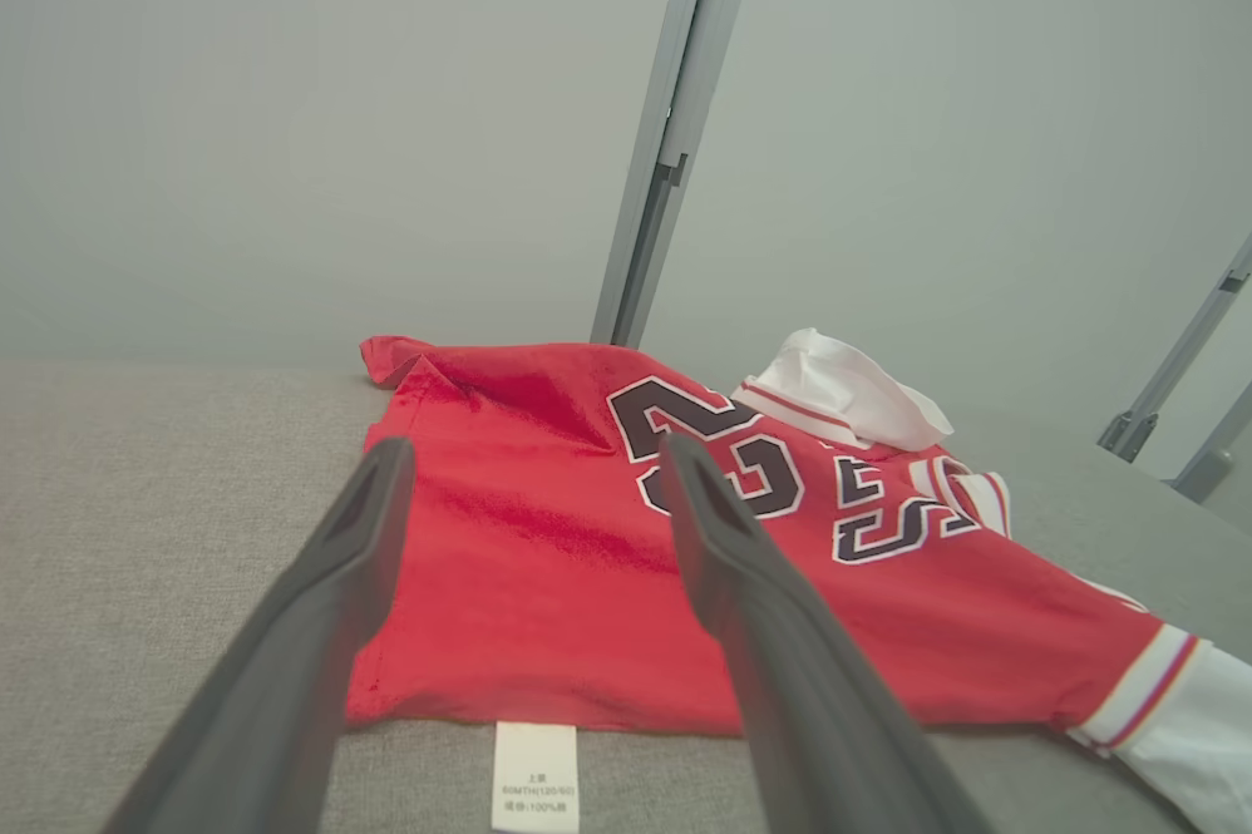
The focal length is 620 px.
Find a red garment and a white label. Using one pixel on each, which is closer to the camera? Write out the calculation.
Red garment: pixel (540, 631), depth ≈ 22.3 cm
White label: pixel (533, 788), depth ≈ 18.2 cm
Depths: 18.2 < 22.3
Closer: white label
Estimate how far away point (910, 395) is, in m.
0.371
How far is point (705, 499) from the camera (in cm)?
9.0
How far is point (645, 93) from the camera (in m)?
0.613
